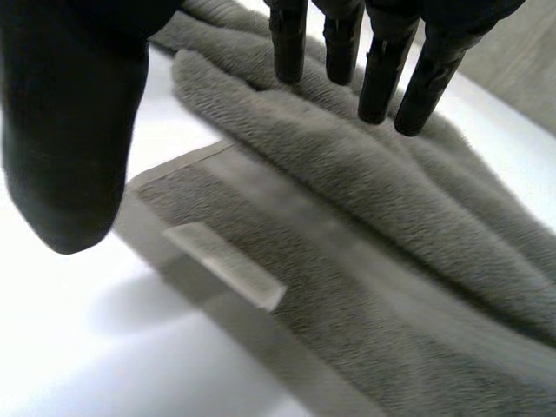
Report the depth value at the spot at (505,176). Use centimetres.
39.2 centimeters
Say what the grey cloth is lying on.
A white surface
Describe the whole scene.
A grey, fluffy towel lies partly folded on a white surface, with a flat band and a small pale tag along its edge. Black robotic fingers reach in from the top and left of the view. A plain grey area is visible in the top right corner.
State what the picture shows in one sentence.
Black gripper fingers are held above a rumpled grey towel on a white surface.
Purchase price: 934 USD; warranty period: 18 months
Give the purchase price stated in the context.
934 USD
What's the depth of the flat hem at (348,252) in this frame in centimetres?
23.0 centimeters
